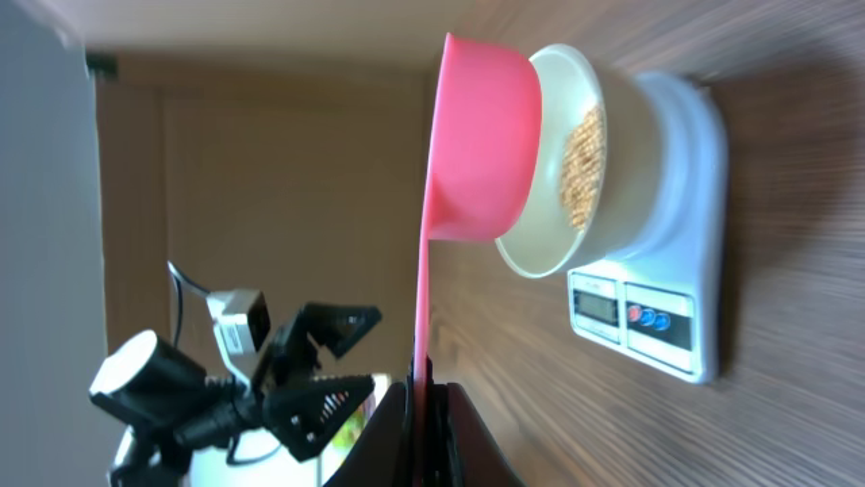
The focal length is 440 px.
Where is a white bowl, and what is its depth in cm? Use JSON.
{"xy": [545, 248], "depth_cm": 37.4}
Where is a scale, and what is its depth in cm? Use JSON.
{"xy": [644, 295], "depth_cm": 32.8}
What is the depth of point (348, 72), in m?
1.029
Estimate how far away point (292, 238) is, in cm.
103.3
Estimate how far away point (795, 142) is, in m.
0.243
